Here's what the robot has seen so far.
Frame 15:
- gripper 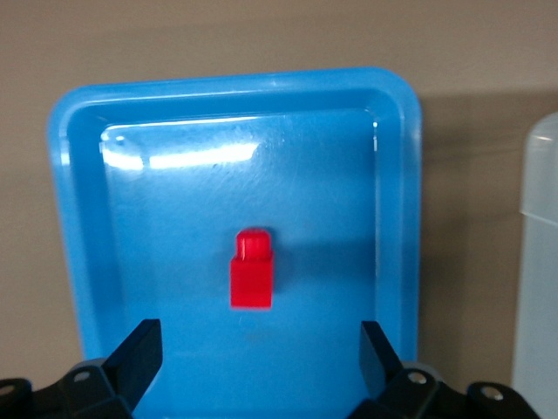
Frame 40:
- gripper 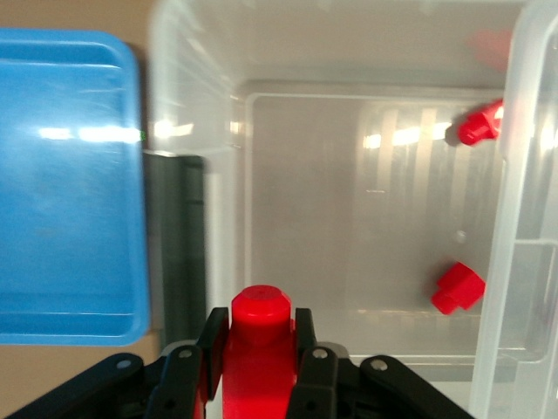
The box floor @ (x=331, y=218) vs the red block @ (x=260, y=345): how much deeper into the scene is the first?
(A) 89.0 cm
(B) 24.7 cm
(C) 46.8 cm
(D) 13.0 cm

(B) 24.7 cm

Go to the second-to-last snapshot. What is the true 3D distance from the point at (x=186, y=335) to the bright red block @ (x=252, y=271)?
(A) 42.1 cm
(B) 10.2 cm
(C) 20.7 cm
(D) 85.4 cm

(B) 10.2 cm

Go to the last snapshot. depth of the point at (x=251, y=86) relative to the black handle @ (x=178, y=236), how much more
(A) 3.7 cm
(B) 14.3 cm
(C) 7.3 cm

(B) 14.3 cm

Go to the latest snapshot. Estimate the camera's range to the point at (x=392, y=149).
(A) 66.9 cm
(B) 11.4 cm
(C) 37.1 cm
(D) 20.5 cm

(C) 37.1 cm

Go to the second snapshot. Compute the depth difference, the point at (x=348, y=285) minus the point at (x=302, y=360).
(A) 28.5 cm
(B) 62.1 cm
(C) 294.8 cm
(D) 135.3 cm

(A) 28.5 cm

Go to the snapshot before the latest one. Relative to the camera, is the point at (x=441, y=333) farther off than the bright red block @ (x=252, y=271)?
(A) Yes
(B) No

(A) Yes

